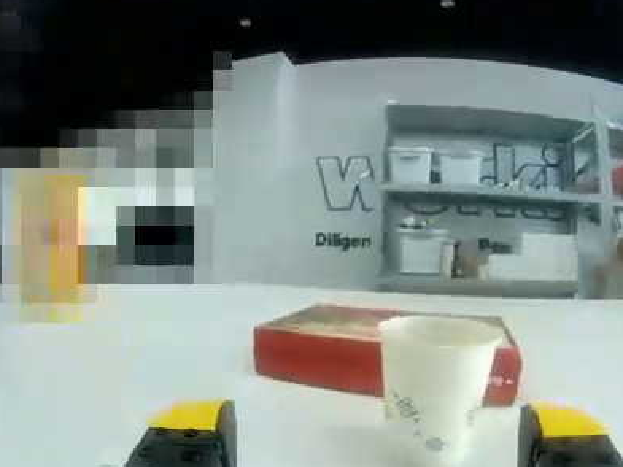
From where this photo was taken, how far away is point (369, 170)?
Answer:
Approximately 271.7 centimetres
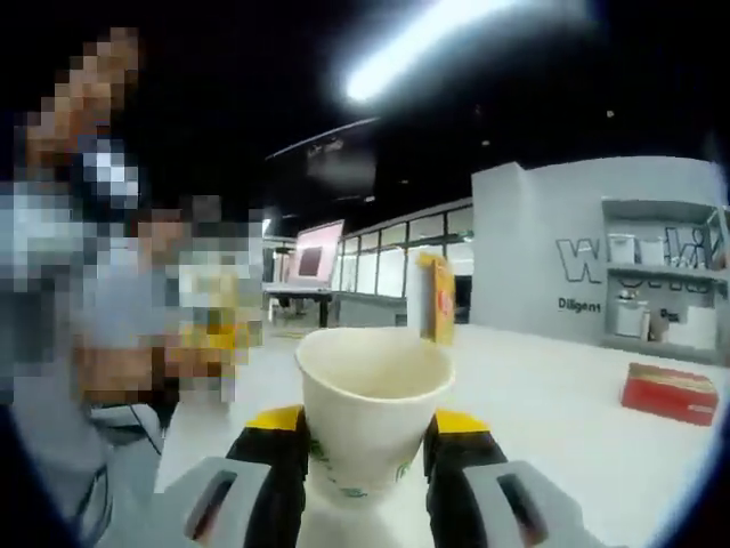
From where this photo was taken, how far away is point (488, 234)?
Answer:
Approximately 269.5 centimetres
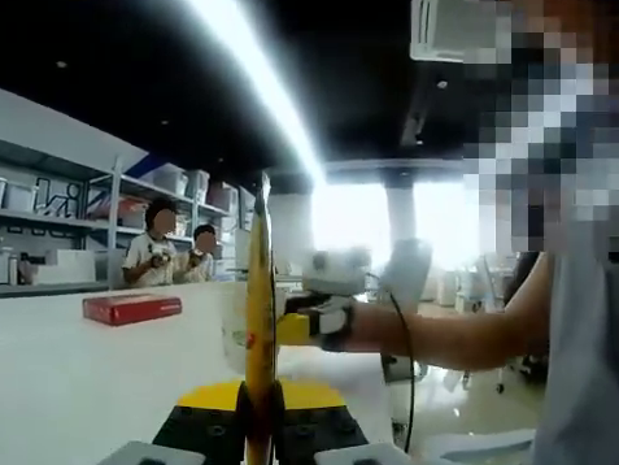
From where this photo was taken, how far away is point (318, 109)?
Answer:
Approximately 321.1 centimetres
